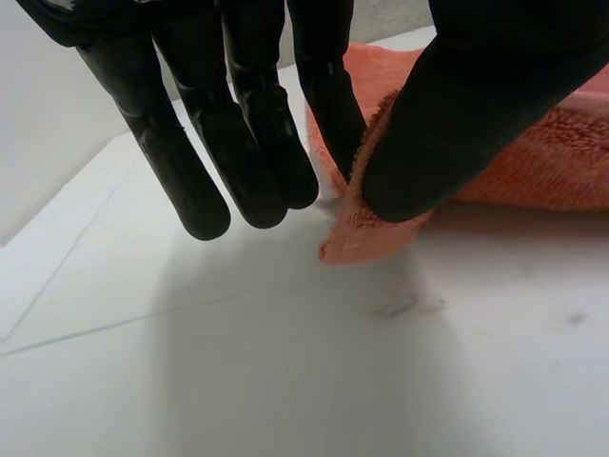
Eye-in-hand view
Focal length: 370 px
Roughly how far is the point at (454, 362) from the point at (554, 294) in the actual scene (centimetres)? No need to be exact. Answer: Looks like 4 centimetres.
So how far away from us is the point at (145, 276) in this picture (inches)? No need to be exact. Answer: 8 inches from the camera.
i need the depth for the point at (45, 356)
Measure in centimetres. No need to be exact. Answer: The camera is 17 centimetres from the point at (45, 356).
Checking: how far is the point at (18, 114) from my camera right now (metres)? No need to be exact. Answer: The point at (18, 114) sits about 0.35 metres away.
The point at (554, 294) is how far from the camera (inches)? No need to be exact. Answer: 5 inches, roughly.
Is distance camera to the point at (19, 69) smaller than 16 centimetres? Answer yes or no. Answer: no
